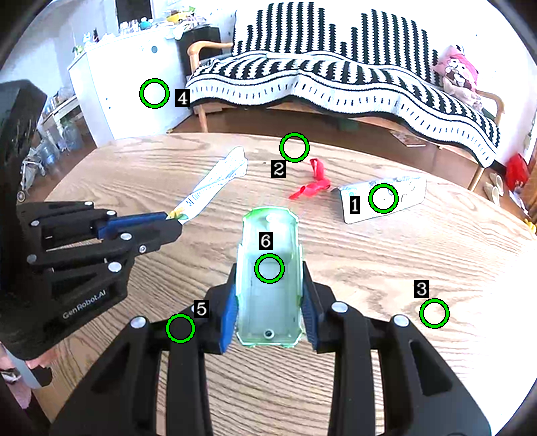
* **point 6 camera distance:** 11.9 centimetres
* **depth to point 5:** 6.2 centimetres
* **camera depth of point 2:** 28.0 centimetres
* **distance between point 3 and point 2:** 26.6 centimetres
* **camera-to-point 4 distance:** 109.1 centimetres
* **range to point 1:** 18.5 centimetres
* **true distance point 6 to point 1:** 14.1 centimetres
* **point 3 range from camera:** 12.2 centimetres
